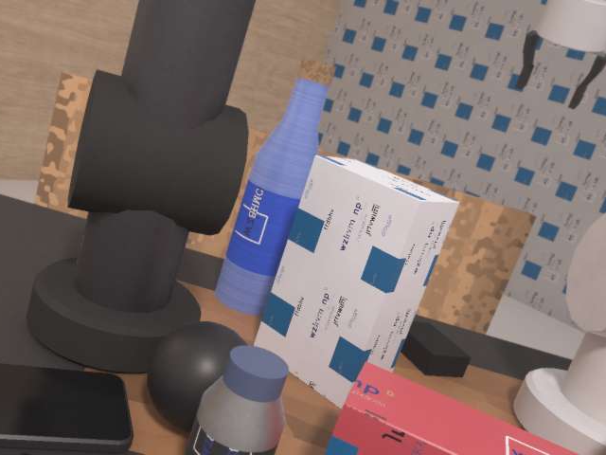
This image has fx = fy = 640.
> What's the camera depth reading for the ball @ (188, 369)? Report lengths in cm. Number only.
35.6
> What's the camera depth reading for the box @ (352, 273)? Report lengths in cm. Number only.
46.4
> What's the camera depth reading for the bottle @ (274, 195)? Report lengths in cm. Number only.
55.3
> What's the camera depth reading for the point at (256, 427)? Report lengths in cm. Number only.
29.8
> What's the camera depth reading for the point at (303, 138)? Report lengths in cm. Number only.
55.1
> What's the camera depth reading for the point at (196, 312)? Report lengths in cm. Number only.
46.6
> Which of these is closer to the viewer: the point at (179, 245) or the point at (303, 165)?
point at (179, 245)
